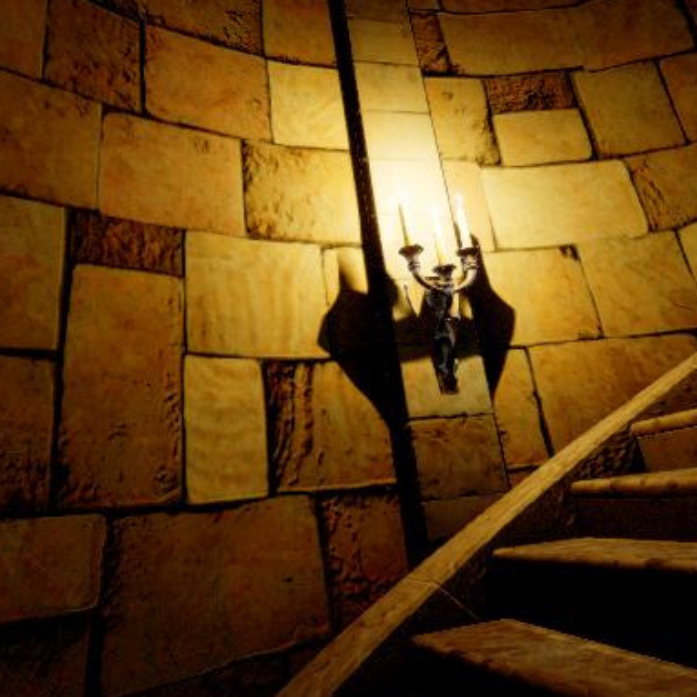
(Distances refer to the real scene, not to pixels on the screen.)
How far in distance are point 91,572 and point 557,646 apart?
1633 mm

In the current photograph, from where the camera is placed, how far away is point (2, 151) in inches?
91.2

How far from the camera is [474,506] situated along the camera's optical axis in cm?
297

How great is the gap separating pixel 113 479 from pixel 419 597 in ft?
4.26

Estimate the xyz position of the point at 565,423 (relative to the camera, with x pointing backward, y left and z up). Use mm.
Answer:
(-3341, -1157, -373)

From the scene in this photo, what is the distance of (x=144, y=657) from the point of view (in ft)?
7.61

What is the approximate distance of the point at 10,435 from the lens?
215 centimetres

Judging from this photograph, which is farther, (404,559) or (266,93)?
(266,93)

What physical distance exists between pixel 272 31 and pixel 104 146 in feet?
4.95

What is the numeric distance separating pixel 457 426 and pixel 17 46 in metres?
2.81

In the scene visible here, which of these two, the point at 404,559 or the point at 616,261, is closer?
the point at 404,559

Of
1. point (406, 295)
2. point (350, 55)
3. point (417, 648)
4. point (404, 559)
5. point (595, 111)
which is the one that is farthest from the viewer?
point (595, 111)

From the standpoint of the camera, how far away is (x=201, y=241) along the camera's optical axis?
286 centimetres

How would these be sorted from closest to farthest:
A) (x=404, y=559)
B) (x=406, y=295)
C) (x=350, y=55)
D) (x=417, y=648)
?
1. (x=417, y=648)
2. (x=404, y=559)
3. (x=406, y=295)
4. (x=350, y=55)

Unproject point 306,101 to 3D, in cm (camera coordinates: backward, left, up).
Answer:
(-344, 26, 155)

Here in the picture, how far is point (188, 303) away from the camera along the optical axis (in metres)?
2.75

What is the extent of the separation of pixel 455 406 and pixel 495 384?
0.37 meters

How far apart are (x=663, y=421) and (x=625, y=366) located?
2.66 ft

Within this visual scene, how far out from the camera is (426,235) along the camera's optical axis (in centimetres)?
329

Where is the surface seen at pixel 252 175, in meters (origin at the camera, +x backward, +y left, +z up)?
(-3.12, 0.54, 0.97)

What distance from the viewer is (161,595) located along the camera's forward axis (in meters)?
2.40

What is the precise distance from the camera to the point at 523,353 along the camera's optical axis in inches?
134

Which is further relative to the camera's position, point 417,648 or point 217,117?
point 217,117
